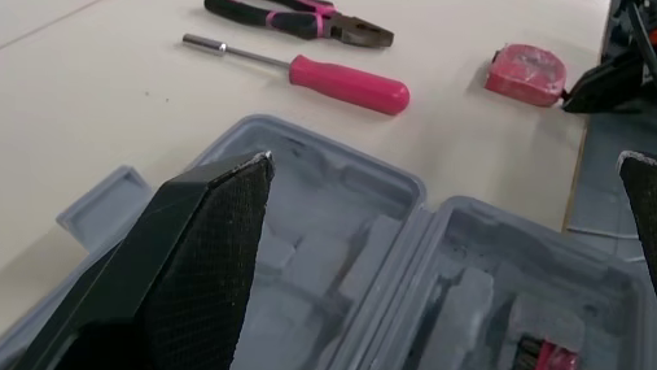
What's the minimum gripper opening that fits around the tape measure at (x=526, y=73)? 60 mm
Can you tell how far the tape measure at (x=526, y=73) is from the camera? 405 mm
